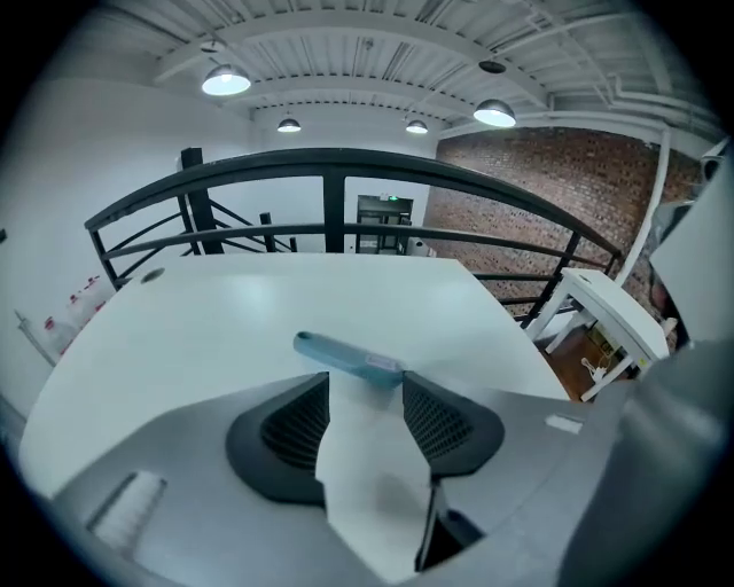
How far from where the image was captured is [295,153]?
1.246 feet

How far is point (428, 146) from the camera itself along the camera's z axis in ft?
16.289

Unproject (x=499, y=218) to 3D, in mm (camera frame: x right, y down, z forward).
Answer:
(2924, -1656, 3193)

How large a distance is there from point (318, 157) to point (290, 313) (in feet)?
1.415

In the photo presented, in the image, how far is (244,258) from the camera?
351 millimetres

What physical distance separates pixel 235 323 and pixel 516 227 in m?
4.333

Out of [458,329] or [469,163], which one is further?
[469,163]

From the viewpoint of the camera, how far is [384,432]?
0.379 feet

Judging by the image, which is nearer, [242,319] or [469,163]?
[242,319]

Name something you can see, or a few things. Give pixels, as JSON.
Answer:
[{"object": "brick wall", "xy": [552, 184]}]

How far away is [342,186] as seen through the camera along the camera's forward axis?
18.52 inches

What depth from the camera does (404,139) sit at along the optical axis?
4.724 metres

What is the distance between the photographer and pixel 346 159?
0.407 metres

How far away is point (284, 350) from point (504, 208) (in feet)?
15.059

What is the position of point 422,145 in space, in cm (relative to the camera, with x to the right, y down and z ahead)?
(190.8, -519.2, 491.9)

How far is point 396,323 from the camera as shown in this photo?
21.8 centimetres

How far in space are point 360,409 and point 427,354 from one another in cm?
9.2

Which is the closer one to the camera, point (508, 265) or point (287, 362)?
point (287, 362)
